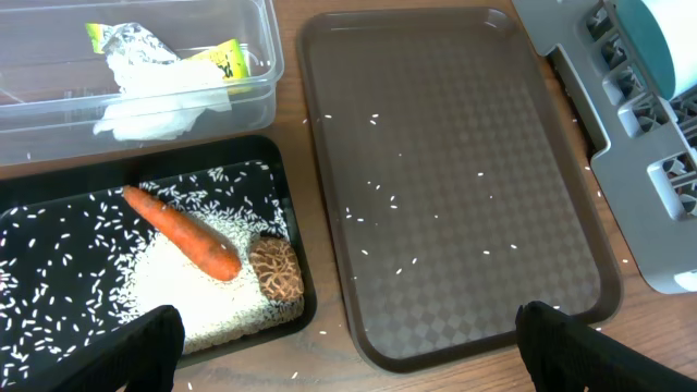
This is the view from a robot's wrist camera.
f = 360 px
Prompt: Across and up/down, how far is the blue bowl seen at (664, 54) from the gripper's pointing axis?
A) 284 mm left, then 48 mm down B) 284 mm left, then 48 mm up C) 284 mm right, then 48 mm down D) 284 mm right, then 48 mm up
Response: D

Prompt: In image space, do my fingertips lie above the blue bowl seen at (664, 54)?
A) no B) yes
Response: A

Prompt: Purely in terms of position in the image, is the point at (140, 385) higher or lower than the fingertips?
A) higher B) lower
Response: B

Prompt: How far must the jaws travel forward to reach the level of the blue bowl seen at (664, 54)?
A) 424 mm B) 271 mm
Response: B

